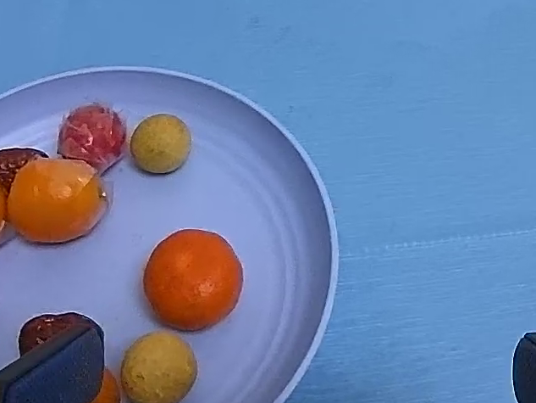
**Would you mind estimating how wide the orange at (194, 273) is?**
~3.6 cm.

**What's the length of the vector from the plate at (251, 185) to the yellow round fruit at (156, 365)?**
~9.7 cm.

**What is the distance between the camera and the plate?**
~27.7 cm.

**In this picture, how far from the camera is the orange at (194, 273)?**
~22.4 cm.

